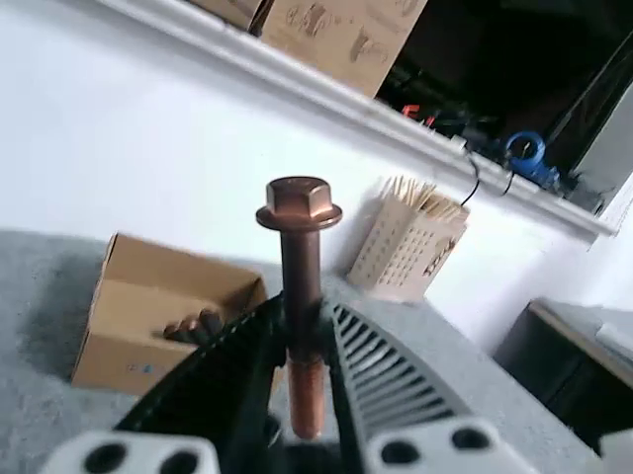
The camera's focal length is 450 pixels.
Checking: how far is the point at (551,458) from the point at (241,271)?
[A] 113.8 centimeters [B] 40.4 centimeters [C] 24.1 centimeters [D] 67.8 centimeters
B
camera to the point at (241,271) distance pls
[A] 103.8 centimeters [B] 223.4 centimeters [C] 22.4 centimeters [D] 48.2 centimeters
D
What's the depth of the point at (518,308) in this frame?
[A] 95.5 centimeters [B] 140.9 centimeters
A
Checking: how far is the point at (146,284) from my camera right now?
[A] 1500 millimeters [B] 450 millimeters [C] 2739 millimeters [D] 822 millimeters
B
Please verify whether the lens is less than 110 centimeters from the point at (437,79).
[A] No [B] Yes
B
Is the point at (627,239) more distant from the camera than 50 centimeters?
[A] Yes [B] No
A
